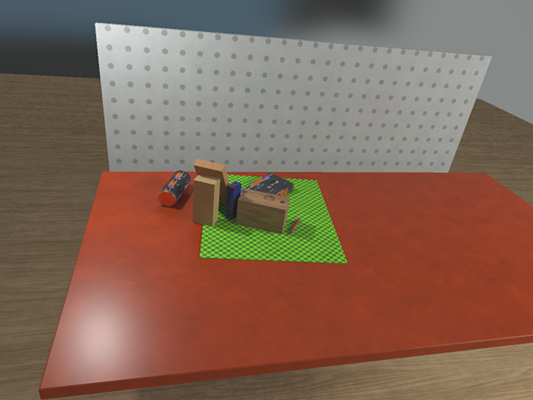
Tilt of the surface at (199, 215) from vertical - 0 degrees
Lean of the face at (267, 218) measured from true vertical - 0 degrees
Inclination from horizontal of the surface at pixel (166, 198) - 90 degrees
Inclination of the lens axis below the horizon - 30 degrees
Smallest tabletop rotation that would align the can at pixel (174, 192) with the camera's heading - 5 degrees
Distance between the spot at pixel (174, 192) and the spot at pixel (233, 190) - 17.6 cm
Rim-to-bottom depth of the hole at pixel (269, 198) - 0.4 cm
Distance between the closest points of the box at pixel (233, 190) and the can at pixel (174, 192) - 14.0 cm
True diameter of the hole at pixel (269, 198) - 3.1 cm
